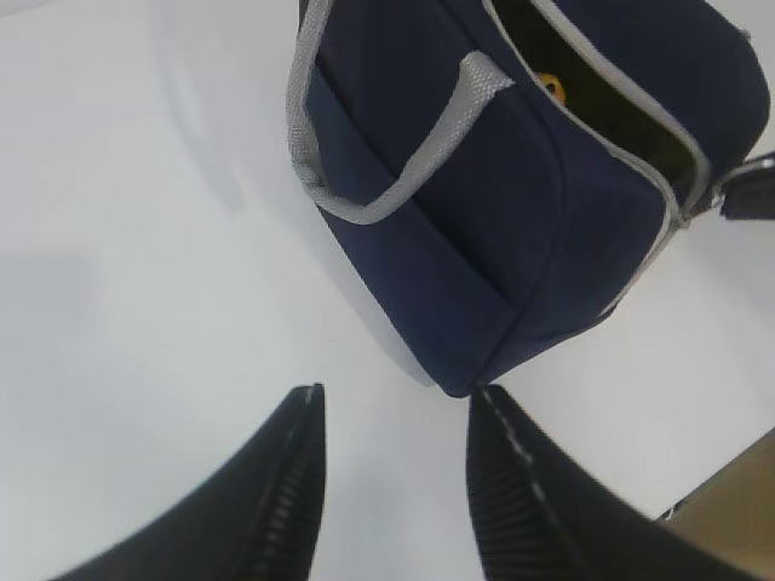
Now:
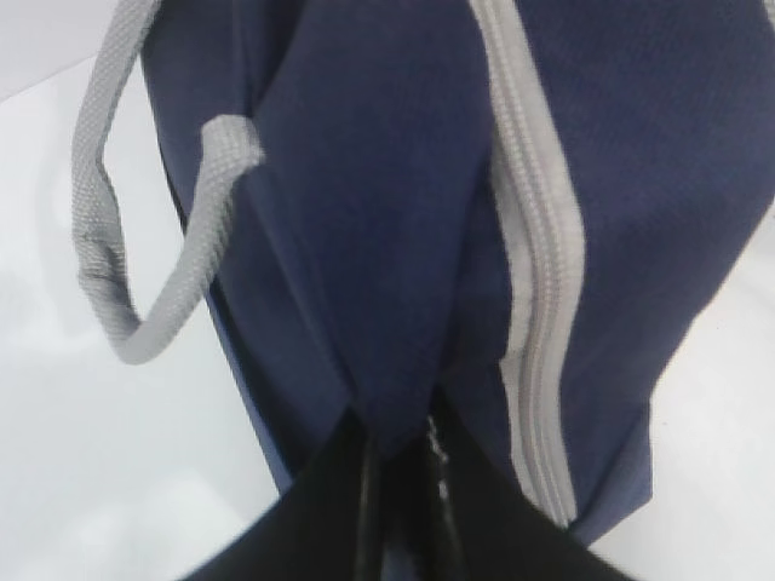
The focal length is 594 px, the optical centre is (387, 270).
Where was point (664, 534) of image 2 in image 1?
[542, 370]
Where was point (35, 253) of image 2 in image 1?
[140, 119]
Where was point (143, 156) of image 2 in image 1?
[225, 62]
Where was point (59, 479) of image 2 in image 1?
[154, 273]
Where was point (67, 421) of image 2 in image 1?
[160, 238]
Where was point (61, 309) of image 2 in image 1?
[158, 162]
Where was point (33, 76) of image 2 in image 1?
out of view
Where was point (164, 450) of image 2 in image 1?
[227, 268]
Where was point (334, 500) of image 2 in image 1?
on the gripper
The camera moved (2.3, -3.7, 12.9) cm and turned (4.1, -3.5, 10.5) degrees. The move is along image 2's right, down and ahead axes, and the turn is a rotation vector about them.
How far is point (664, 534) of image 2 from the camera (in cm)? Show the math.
In image 1: (542, 370)
Lens distortion: small
With the camera's turn undone = (542, 370) rotated by (-4.1, 3.5, -10.5) degrees = (604, 382)
Disparity in y = 382 - 534 = -152 px
Pixels from centre = 382 - 270 = 112 px
Depth = (focal length * move down - pixels from centre * move ahead) / disparity = (594 * (-3.7) - 112 * 12.9) / (-152) = (-2197.8 - 1444.8) / (-152) = -3642.6 / (-152) = 24.0 cm
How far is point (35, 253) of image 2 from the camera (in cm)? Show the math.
In image 1: (140, 119)
Lens distortion: small
With the camera's turn undone = (140, 119) rotated by (-4.1, 3.5, -10.5) degrees = (166, 209)
Disparity in x = 166 - 35 = 131 px
Pixels from centre = 166 - 387 = -221 px
Depth = (focal length * move right - pixels from centre * move ahead) / disparity = (594 * 2.3 - (-221) * 12.9) / 131 = (1366.2 - (-2850.9)) / 131 = 4217.1 / 131 = 32.2 cm
